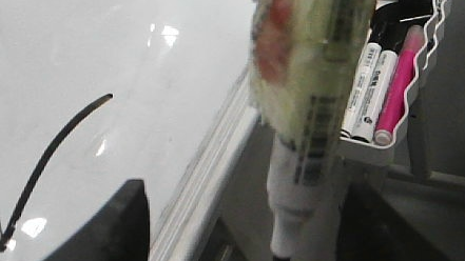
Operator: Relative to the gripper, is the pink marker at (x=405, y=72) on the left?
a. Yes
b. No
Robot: b.
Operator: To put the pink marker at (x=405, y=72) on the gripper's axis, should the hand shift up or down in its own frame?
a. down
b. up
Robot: a.
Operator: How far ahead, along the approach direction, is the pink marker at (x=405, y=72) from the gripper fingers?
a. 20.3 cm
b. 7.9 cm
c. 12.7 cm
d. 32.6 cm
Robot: d.
